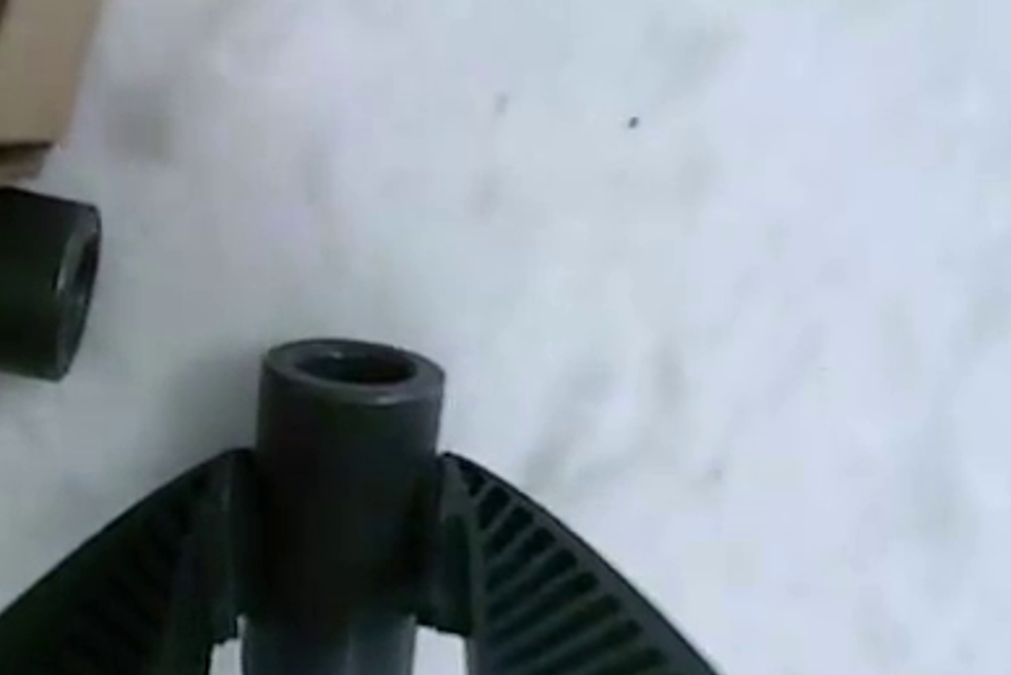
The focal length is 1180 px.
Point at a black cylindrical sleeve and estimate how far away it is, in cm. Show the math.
Pixel: (347, 415)
Opposite edges: (260, 522), (431, 537)
Span in the image = √((431 - 260)² + (537 - 522)²) = 172 px
True span ≈ 1.7 cm
Depth = focal length × true span / span in the image = 1180 × 1.7 / 172 = 11.7 cm
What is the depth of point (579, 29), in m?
0.124
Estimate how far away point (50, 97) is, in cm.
11.4
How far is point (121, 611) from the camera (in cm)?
10.0
